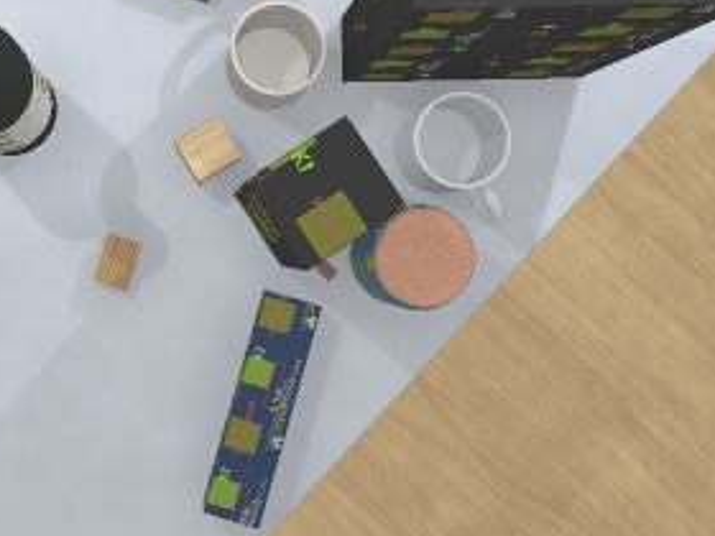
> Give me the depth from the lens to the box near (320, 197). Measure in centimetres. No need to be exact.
I'd say 73 centimetres.
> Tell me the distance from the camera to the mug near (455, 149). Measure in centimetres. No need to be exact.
94 centimetres.
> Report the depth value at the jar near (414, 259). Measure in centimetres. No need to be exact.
83 centimetres, roughly.
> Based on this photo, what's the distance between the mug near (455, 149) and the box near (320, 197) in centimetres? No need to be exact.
Roughly 24 centimetres.
